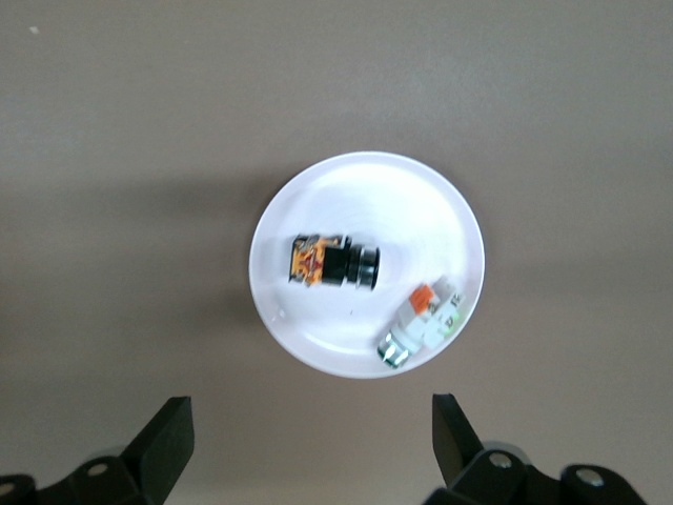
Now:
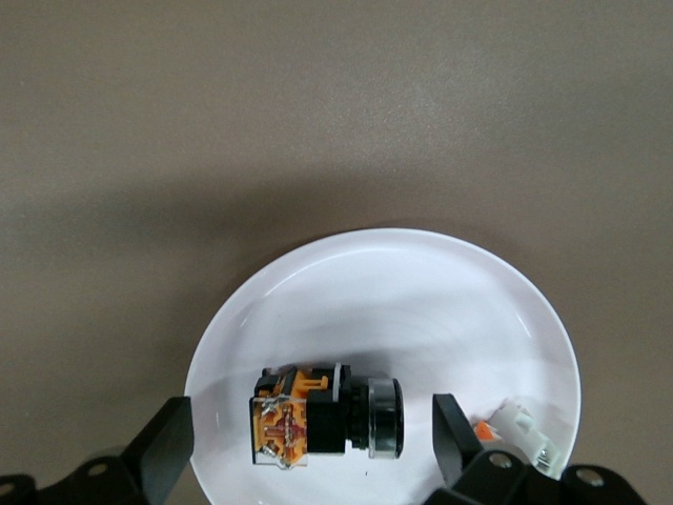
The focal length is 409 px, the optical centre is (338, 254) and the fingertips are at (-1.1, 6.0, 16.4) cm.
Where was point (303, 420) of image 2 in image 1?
[321, 258]
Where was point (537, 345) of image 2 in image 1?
[465, 242]
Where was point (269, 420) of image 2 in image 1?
[302, 257]
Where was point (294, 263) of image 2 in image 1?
[327, 169]
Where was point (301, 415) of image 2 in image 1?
[321, 255]
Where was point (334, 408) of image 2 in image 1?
[341, 252]
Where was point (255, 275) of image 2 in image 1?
[302, 172]
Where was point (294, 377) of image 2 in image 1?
[318, 238]
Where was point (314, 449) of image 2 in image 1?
[326, 276]
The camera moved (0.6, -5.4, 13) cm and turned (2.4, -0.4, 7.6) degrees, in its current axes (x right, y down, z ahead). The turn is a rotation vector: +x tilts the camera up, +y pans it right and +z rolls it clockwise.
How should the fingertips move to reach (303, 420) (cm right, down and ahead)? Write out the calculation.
Match in image 1: (321, 258)
Lens distortion: small
Corrected for the turn = (321, 258) rotated by (-2.4, 0.4, -7.6) degrees = (326, 277)
Parallax in y = 277 - 420 = -143 px
Pixels from centre = 277 - 254 = 23 px
Depth = (focal length * move down - pixels from centre * move ahead) / parallax = (409 * (-5.4) - 23 * 13) / (-143) = (-2208.6 - 299) / (-143) = -2507.6 / (-143) = 17.5 cm
Right of the camera = (x - centre x) * depth / focal length = (303 - 338) * 17.5 / 409 = -1.5 cm
Down from the camera = (y - centre y) * depth / focal length = (420 - 254) * 17.5 / 409 = 7.1 cm
Offset = (right, down, depth) - fingertips = (-1.5, 7.1, 17.5) - (-1.1, 6.0, 16.4) = (-0.4, 1.1, 1.1) cm
Between the fingers? maybe
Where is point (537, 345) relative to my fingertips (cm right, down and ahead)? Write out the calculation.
Match in image 1: (465, 242)
Lens distortion: small
Corrected for the turn = (465, 242) rotated by (-2.4, 0.4, -7.6) degrees = (466, 242)
Parallax in y = 242 - 345 = -103 px
Pixels from centre = 242 - 254 = -12 px
Depth = (focal length * move down - pixels from centre * move ahead) / parallax = (409 * (-5.4) - (-12) * 13) / (-103) = (-2208.6 - (-156)) / (-103) = -2052.6 / (-103) = 19.9 cm
Right of the camera = (x - centre x) * depth / focal length = (537 - 338) * 19.9 / 409 = 9.7 cm
Down from the camera = (y - centre y) * depth / focal length = (345 - 254) * 19.9 / 409 = 4.4 cm
Offset = (right, down, depth) - fingertips = (9.7, 4.4, 19.9) - (-1.1, 6.0, 16.4) = (10.8, -1.6, 3.5) cm
Between the fingers? no
